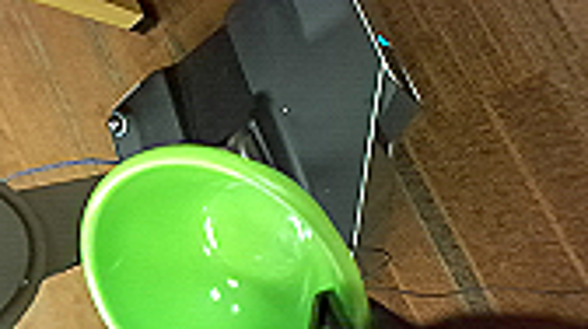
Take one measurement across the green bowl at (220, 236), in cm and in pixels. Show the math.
Real size ~ 11.8 cm
Edges: (82, 236), (337, 236)
Size in pixels = 337 - 82 = 255 px
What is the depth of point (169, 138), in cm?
68.0
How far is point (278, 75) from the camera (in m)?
0.549
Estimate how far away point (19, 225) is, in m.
0.258
